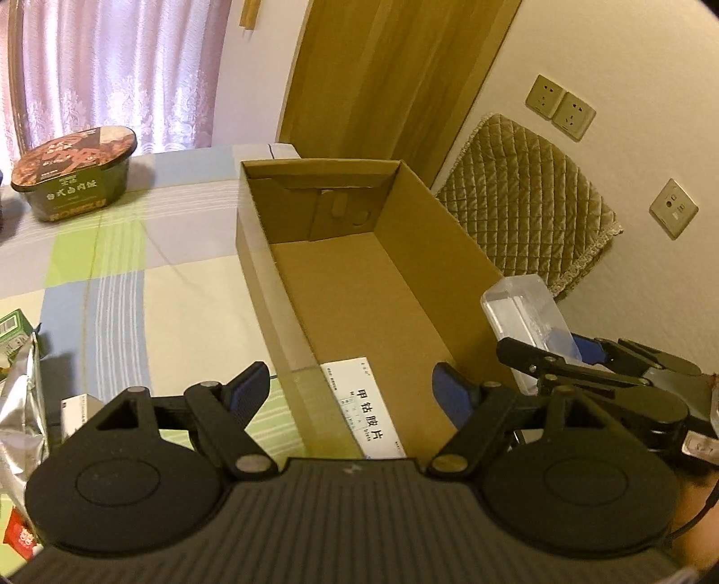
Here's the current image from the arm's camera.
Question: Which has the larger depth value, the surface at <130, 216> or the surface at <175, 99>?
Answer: The surface at <175, 99>.

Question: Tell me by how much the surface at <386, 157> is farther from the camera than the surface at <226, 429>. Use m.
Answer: Around 0.729m.

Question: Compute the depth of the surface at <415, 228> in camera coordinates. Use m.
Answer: Around 0.426m.

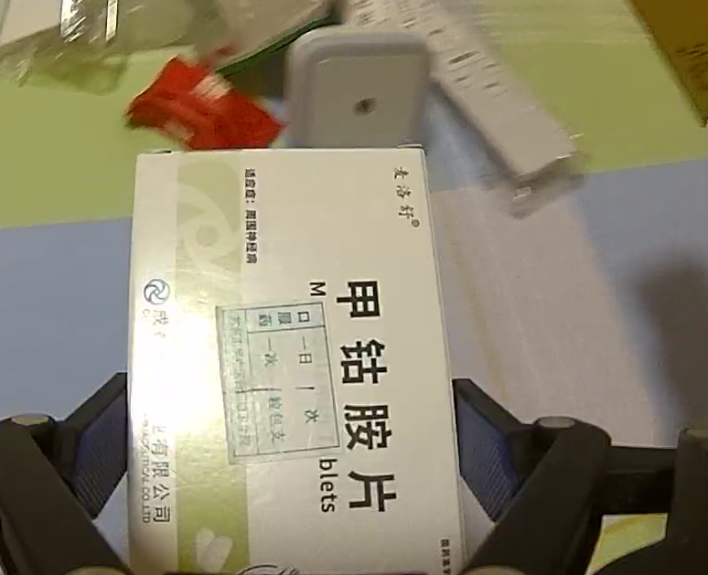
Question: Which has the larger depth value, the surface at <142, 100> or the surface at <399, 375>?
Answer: The surface at <142, 100>.

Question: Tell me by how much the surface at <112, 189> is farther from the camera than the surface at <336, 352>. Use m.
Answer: Around 0.152m.

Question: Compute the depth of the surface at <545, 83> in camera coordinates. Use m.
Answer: Around 0.378m.

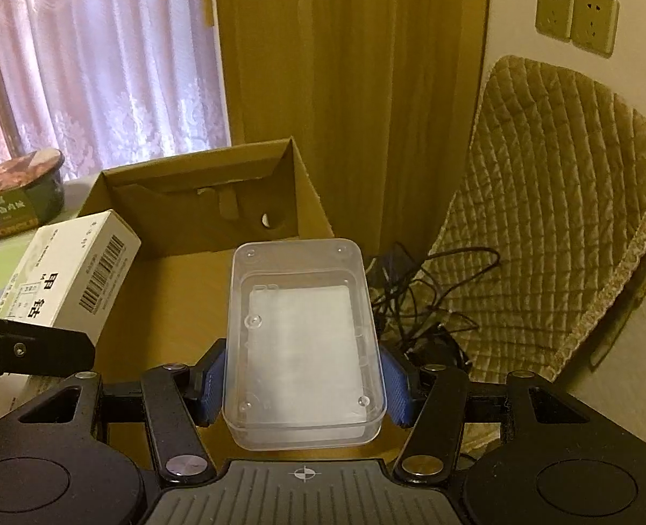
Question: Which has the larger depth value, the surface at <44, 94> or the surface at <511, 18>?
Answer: The surface at <44, 94>.

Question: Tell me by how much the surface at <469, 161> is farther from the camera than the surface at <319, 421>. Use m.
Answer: Around 0.593m.

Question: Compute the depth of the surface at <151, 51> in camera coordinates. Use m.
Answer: Around 1.224m.

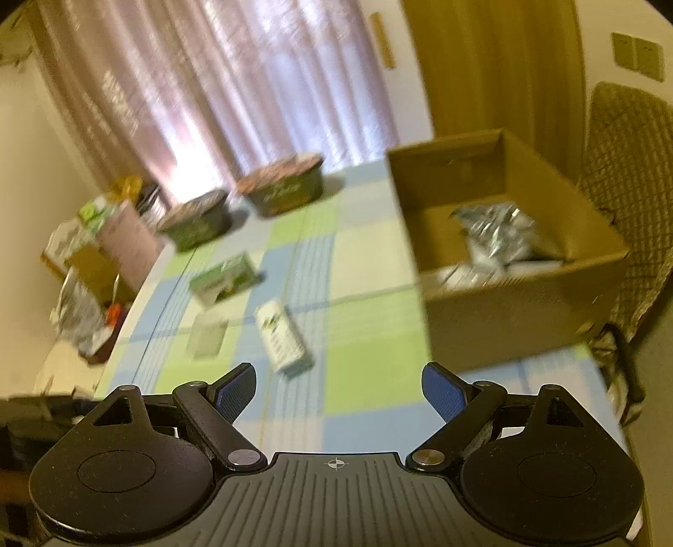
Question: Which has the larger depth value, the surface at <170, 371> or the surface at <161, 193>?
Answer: The surface at <161, 193>.

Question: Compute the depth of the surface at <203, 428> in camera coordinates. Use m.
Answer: Around 0.067m.

